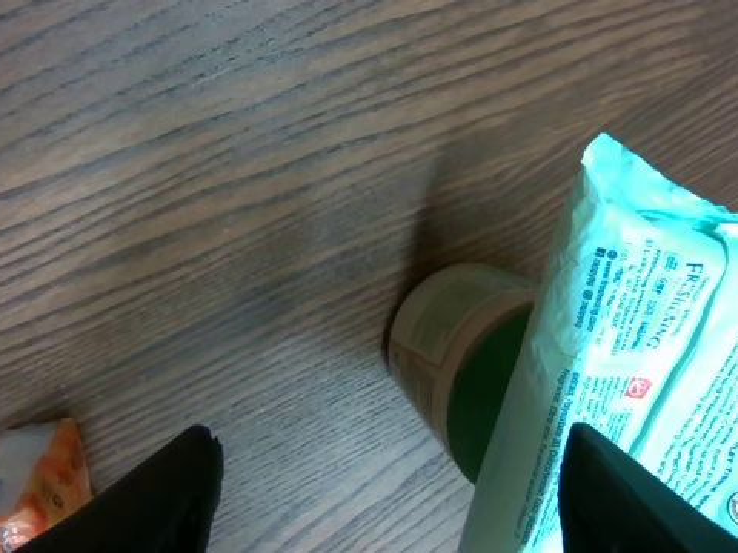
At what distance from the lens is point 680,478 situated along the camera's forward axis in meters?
0.116

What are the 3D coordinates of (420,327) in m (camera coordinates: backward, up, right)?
(-0.176, -0.018, 0.018)

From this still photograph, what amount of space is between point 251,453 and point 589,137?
0.192m

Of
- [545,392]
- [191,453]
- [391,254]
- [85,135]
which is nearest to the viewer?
[191,453]

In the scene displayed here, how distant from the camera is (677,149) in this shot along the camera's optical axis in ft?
0.733

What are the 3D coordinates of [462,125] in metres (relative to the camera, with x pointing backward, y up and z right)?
(-0.194, 0.059, 0.036)

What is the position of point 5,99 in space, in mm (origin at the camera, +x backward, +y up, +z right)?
(-153, 54, -111)

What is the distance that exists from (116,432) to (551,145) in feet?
0.669

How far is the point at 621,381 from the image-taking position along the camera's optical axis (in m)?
0.104

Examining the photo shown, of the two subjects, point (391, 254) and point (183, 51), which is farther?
point (391, 254)

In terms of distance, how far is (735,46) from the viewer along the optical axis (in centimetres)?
22.0

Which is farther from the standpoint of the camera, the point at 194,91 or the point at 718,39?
the point at 718,39

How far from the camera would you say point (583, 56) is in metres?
0.201

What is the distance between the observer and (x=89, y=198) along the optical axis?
16.5cm

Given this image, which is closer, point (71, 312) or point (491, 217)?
point (71, 312)

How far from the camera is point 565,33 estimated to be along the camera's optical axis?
0.646ft

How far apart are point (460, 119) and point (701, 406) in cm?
12.9

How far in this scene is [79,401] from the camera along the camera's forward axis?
17.9cm

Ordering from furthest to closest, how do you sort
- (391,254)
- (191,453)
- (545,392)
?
1. (391,254)
2. (545,392)
3. (191,453)

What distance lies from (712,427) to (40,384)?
20.3cm

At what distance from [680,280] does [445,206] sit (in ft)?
0.359

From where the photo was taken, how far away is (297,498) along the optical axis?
211 millimetres

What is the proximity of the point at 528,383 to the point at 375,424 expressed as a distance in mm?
115
